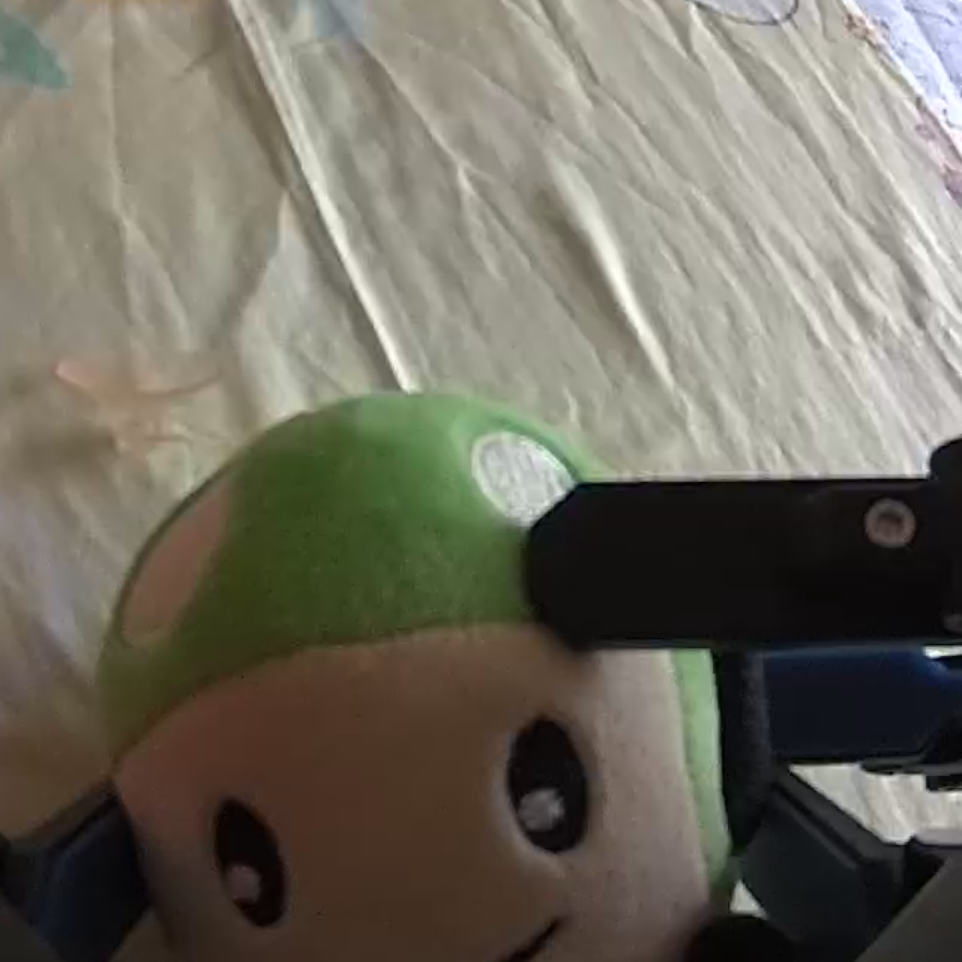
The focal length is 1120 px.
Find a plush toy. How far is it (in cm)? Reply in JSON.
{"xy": [405, 712], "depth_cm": 10.7}
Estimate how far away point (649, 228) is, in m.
0.261
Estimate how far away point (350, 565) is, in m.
0.111
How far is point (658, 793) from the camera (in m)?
0.113
